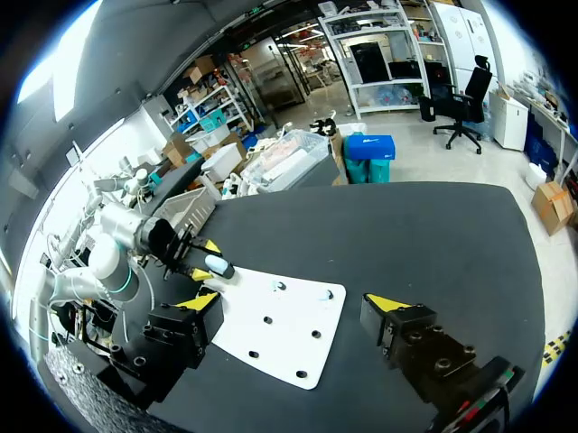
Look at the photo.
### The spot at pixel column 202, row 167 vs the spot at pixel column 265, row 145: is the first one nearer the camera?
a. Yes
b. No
b

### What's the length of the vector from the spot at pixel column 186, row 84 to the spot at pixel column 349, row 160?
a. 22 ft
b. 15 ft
b

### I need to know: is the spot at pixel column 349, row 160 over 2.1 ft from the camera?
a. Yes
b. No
a

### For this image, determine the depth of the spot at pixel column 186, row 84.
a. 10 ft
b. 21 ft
a

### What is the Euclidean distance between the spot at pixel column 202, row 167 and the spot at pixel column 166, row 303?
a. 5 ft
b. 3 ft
a

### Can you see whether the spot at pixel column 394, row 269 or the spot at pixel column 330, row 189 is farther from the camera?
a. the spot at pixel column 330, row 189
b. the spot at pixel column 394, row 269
a

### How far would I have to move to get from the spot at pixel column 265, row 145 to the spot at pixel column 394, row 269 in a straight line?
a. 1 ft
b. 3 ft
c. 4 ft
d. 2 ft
c

